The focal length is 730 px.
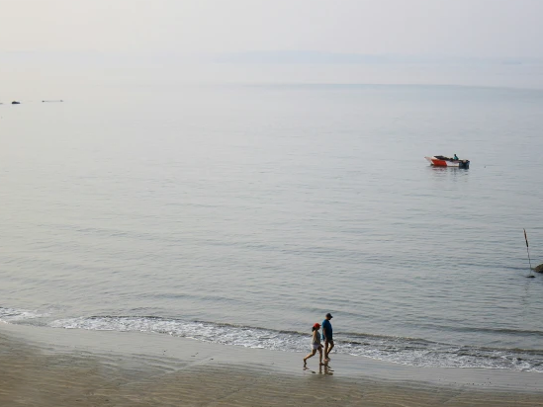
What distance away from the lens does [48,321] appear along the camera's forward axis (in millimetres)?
27547

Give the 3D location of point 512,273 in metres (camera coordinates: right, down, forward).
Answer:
(11.50, 3.32, 33.90)

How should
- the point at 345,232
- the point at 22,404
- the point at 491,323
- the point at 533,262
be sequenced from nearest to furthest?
the point at 22,404 → the point at 491,323 → the point at 533,262 → the point at 345,232

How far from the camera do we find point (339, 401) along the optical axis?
18707 mm

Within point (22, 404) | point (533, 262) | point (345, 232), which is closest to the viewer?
point (22, 404)

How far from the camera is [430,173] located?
70.9 meters

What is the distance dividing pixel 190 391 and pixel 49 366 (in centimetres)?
483

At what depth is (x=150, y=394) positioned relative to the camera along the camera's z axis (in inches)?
752

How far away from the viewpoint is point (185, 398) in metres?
18.8

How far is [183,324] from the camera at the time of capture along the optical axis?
27355 millimetres

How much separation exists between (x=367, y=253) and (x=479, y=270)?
20.5 ft

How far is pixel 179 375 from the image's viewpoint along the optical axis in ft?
68.6

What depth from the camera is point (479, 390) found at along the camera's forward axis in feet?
65.2

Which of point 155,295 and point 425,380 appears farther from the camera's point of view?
point 155,295

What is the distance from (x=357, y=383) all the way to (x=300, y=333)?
19.7 feet

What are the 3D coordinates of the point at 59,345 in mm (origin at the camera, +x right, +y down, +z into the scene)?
(-6935, 4669, 24215)

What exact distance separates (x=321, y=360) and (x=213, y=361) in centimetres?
340

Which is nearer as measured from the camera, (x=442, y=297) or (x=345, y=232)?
(x=442, y=297)

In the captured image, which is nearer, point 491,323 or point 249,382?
point 249,382

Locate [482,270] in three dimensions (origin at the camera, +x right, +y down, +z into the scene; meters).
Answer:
(10.17, 3.22, 34.43)

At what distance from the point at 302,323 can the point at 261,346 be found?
10.0 feet

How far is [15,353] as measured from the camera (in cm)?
2298

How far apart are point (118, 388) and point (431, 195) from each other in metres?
42.9
